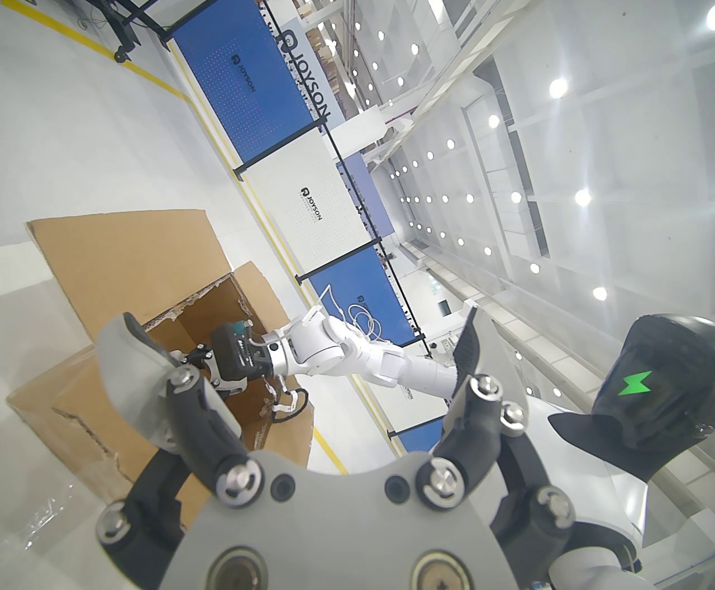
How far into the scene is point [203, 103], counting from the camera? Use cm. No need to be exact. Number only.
265
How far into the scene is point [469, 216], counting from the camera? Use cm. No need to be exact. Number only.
725
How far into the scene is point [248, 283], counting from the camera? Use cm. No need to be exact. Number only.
56
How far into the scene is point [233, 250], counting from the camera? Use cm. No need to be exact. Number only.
222
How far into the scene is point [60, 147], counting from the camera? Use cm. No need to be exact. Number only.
107
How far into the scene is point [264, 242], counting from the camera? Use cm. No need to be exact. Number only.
294
